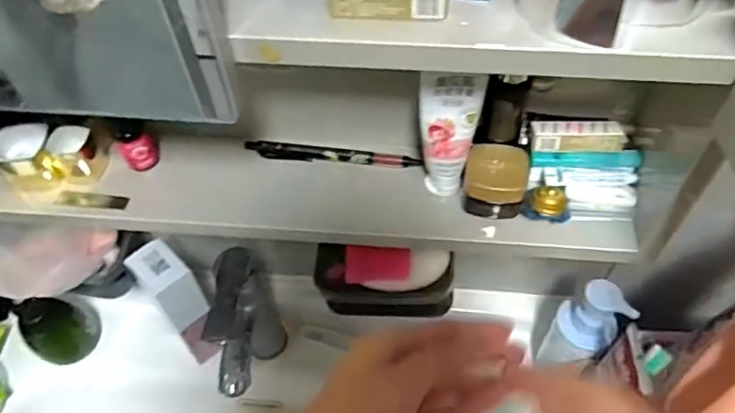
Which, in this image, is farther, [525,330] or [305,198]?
[525,330]

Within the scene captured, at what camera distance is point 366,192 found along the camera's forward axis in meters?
0.50

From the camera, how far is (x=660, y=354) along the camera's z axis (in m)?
0.45

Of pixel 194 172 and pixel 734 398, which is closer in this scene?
pixel 734 398

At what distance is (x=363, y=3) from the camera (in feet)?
0.89

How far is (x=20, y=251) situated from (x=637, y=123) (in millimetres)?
540

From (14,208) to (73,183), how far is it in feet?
0.19

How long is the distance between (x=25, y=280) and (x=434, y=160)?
0.40m

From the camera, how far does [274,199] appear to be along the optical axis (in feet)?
1.59

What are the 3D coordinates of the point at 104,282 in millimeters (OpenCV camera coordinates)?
(-257, 74, 539)

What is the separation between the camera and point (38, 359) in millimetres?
649

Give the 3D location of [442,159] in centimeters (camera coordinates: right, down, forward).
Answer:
(5.4, -3.4, 38.7)

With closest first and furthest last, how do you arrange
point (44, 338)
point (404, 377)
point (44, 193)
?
point (404, 377) < point (44, 193) < point (44, 338)

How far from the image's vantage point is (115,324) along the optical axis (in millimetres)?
695

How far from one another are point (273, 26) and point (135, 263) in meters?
0.35

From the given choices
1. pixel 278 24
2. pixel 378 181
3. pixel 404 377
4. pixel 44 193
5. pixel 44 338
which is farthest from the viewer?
pixel 44 338

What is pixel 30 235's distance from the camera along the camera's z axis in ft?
1.67

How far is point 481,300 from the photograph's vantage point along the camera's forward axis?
2.115ft

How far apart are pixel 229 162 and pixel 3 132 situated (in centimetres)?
17.0

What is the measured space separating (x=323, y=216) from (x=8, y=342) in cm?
45.8

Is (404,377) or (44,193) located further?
(44,193)

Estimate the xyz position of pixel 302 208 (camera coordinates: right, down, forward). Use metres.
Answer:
(-0.058, 0.002, 0.492)

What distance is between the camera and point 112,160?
17.70 inches
